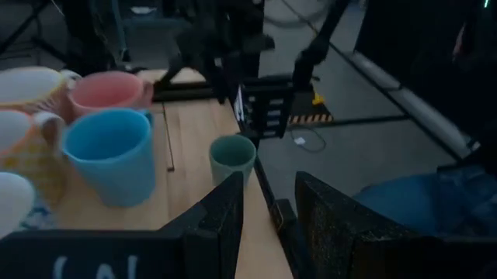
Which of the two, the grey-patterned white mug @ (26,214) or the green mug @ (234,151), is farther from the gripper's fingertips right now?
the green mug
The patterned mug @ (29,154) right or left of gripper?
left
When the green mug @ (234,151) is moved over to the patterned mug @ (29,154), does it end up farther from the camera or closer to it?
closer
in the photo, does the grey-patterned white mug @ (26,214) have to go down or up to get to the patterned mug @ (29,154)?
up
